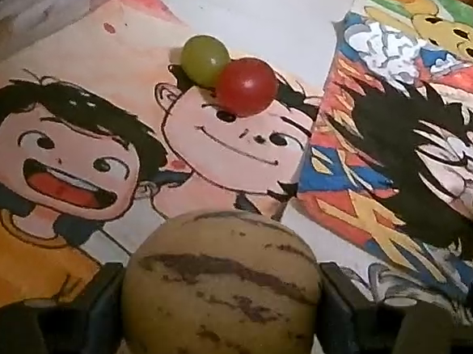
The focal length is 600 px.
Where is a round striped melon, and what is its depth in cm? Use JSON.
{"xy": [220, 299], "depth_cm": 12.0}
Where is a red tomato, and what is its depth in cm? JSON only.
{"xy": [248, 85], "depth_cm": 28.4}
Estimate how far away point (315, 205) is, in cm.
24.3
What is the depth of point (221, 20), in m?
0.38
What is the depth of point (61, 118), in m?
0.24
